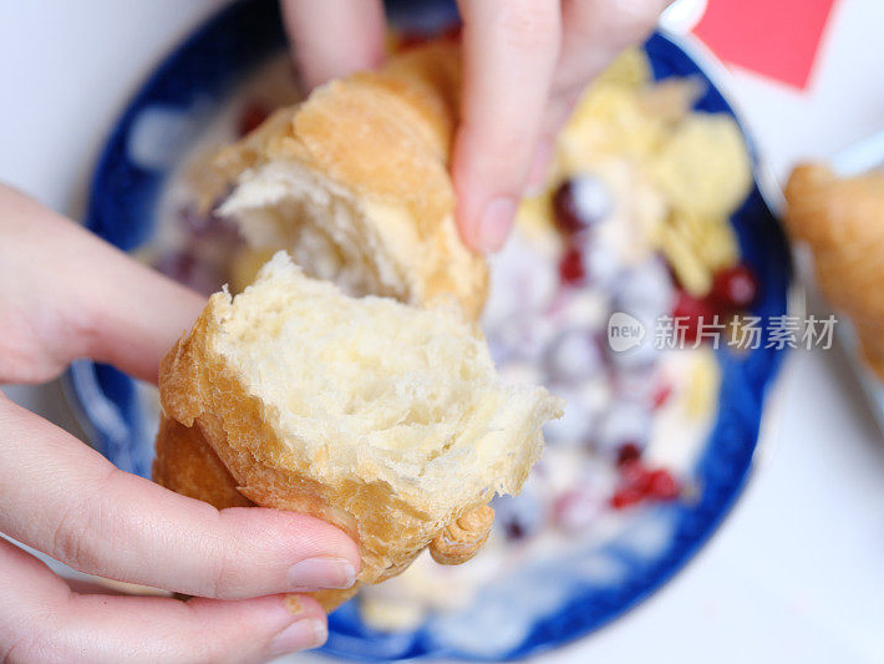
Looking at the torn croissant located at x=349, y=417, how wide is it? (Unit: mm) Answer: 68mm
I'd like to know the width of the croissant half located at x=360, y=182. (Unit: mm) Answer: Close to 60mm.
